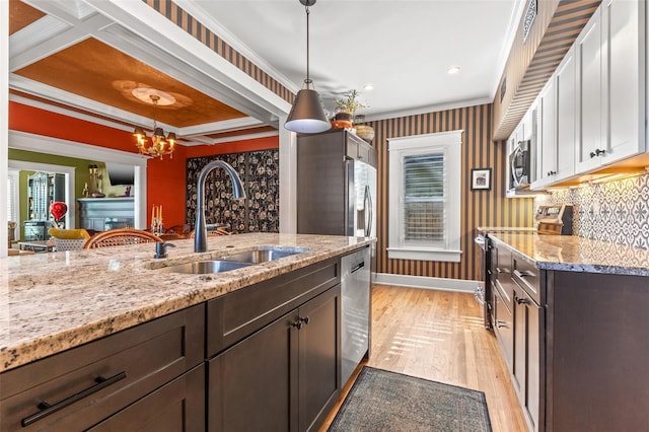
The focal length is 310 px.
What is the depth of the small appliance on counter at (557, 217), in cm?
272.9
